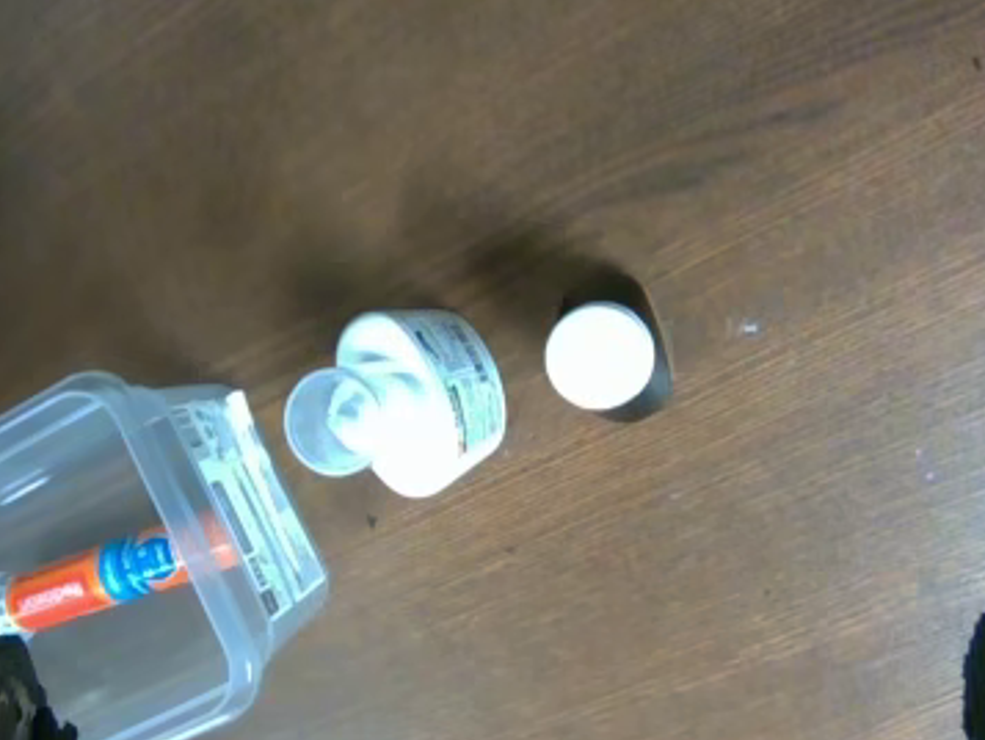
> Camera-to-white bottle range, in cm? A rough figure will do. Spell it out.
twenty-seven centimetres
> How big is the sideways gap from the hand to the white bottle, and which way, in cm? A rough figure will do. Spell it out.
two centimetres to the left
